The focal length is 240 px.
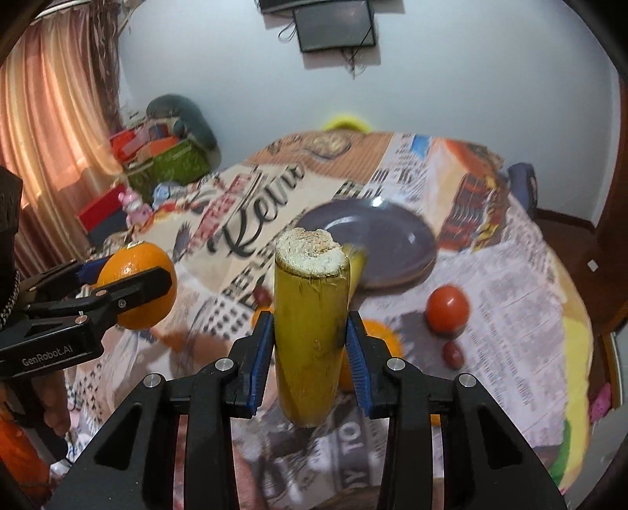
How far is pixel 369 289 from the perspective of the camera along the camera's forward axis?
0.263 metres

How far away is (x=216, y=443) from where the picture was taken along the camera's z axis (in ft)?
0.150

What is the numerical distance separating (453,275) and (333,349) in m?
0.223

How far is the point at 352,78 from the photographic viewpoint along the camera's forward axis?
101.3 cm

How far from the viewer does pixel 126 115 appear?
1272 millimetres

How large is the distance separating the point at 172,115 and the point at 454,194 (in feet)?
5.362

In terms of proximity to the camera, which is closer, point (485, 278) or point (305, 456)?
point (305, 456)

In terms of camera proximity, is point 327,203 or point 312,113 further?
point 312,113

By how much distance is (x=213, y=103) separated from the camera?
50.09 inches

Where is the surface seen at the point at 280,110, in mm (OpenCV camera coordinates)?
(-152, -889, 1240)

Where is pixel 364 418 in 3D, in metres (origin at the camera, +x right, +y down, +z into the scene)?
(0.046, 0.127, 0.161)

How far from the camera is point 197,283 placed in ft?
1.010

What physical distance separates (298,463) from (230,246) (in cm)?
30.9

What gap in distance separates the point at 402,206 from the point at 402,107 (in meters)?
1.073

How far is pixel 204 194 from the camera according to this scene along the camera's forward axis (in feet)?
1.511

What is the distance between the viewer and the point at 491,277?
238mm

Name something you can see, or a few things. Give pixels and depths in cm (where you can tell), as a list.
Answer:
- small orange (255, 319)
- red tomato (448, 308): 19.3 cm
- grey plate (393, 239): 31.6 cm
- small dark fruit (453, 353): 18.1 cm

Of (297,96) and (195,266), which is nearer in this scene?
(195,266)
